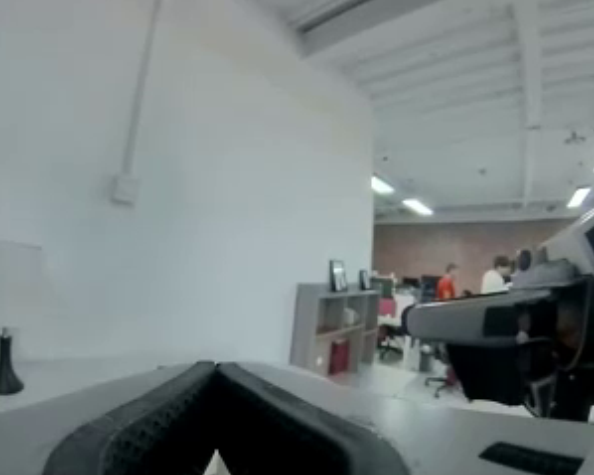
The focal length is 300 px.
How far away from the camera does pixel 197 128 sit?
1127 mm

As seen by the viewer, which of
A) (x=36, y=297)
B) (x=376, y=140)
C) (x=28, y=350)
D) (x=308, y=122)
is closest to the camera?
(x=36, y=297)

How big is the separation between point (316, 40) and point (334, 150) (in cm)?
70.1

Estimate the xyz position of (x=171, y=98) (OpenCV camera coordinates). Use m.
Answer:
(-0.464, -0.547, 1.021)

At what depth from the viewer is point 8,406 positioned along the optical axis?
0.418 meters

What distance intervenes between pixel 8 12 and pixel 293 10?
152.8 cm

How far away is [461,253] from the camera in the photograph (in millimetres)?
5306

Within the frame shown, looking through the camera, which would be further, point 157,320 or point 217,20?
point 217,20

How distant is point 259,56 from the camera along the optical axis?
4.652 feet

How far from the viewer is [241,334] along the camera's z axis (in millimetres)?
1344

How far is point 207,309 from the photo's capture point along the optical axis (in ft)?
3.905

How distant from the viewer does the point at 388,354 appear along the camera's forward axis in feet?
14.364

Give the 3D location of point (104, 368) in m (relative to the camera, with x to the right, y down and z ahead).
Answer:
(-0.562, 0.421, 0.757)

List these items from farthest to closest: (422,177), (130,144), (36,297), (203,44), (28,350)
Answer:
1. (422,177)
2. (203,44)
3. (130,144)
4. (28,350)
5. (36,297)

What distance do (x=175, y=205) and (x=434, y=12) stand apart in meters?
1.589

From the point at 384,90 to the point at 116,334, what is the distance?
2.545 metres

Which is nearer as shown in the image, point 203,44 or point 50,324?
point 50,324

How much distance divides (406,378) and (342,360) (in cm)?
46.2

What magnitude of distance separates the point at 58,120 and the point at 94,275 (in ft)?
1.715

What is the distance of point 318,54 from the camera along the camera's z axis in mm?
1714

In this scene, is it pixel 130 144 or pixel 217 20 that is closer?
pixel 130 144

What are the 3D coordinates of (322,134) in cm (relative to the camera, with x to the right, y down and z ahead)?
(17.8, -64.1, 186.3)

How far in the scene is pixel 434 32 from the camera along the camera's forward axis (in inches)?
66.54
